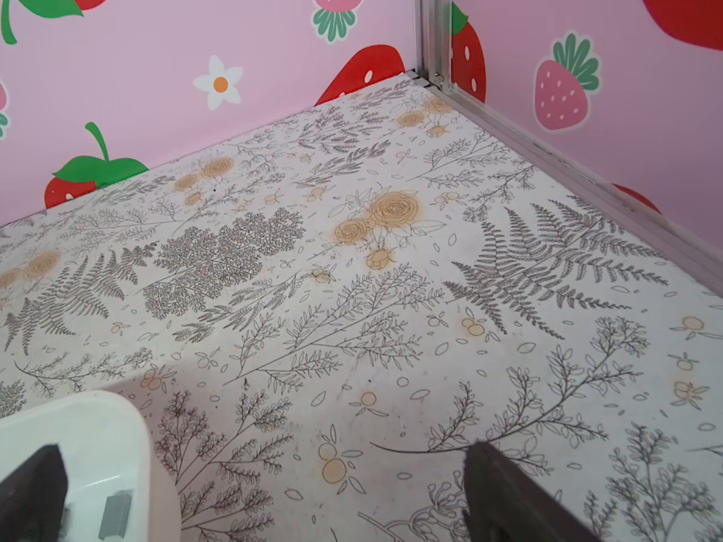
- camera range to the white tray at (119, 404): 18.8 centimeters.
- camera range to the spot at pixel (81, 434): 20.9 centimeters.
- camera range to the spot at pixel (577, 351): 26.6 centimeters.
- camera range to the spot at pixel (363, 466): 23.0 centimeters.
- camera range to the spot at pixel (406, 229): 34.5 centimeters.
